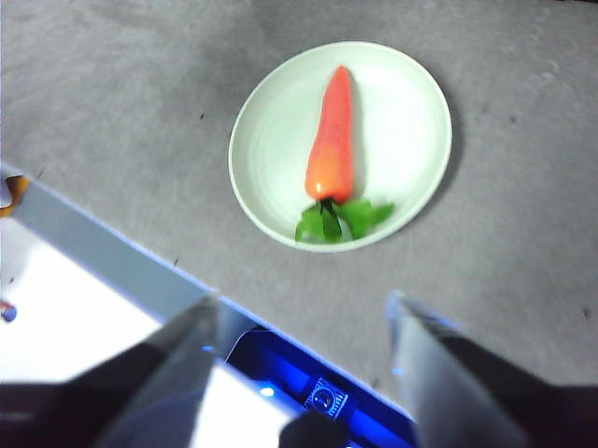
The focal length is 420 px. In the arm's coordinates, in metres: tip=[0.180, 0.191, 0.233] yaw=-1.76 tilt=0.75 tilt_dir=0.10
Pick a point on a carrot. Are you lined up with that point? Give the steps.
Carrot: at (329, 176)
Going straight down, the gripper lands at: (377, 347)
Error right in the image ≈ -0.029 m
Error up in the image ≈ 0.133 m
Image right, in the arm's axes = (cos(yaw), sin(yaw)) = (cos(-1.76), sin(-1.76)) = (-0.188, -0.982)
Image up, in the arm's axes = (-sin(yaw), cos(yaw)) = (0.982, -0.188)
Move = error right · image right + error up · image up = -0.029 · (-0.188, -0.982) + 0.133 · (0.982, -0.188) = (0.136, 0.003) m
Target = tip + move = (0.180, 0.191) + (0.136, 0.003) = (0.316, 0.194) m
Distance to move = √(0.136² + 0.003²) = 0.136 m
Lined up (within 0.02 m)? 0.136 ≥ 0.02, so no
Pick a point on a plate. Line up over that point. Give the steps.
Plate: at (402, 117)
Going straight down, the gripper lands at: (377, 347)
Error right in the image ≈ 0.033 m
Error up in the image ≈ 0.199 m
Image right, in the arm's axes = (cos(yaw), sin(yaw)) = (cos(-1.76), sin(-1.76)) = (-0.188, -0.982)
Image up, in the arm's axes = (-sin(yaw), cos(yaw)) = (0.982, -0.188)
Move = error right · image right + error up · image up = 0.033 · (-0.188, -0.982) + 0.199 · (0.982, -0.188) = (0.189, -0.070) m
Target = tip + move = (0.180, 0.191) + (0.189, -0.070) = (0.369, 0.121) m
Distance to move = √(0.189² + (-0.070)²) = 0.202 m
Lined up before the move (within 0.02 m)? 0.202 ≥ 0.02, so no
